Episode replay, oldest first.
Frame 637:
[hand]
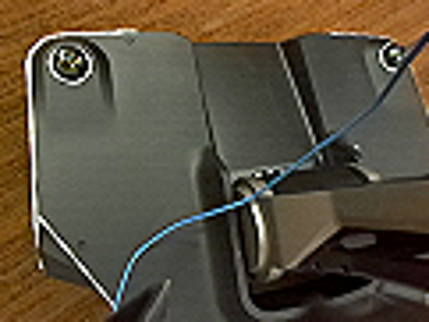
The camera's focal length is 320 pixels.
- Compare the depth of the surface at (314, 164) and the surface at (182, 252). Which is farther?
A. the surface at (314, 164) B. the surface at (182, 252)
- A. the surface at (314, 164)
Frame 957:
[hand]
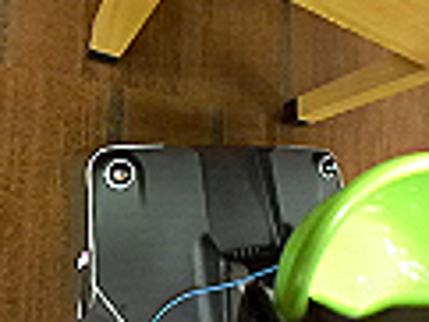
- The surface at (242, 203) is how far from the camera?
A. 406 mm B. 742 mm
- B. 742 mm
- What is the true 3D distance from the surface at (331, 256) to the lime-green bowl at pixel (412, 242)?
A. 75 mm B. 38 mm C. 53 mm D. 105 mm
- B. 38 mm
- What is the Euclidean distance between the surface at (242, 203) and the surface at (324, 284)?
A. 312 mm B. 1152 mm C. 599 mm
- C. 599 mm
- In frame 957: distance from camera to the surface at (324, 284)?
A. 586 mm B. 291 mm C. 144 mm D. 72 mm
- C. 144 mm
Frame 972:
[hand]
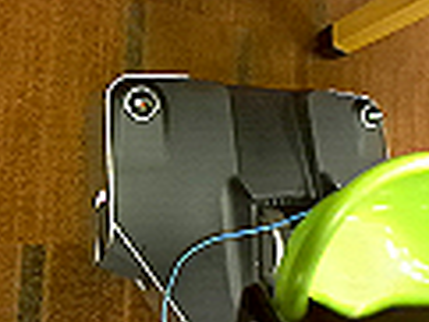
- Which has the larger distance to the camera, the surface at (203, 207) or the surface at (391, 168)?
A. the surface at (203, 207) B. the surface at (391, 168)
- A. the surface at (203, 207)
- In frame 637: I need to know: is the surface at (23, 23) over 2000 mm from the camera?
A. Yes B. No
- B. No
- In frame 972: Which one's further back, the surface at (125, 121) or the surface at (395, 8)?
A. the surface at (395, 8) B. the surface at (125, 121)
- A. the surface at (395, 8)
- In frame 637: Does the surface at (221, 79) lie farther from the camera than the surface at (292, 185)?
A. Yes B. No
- A. Yes
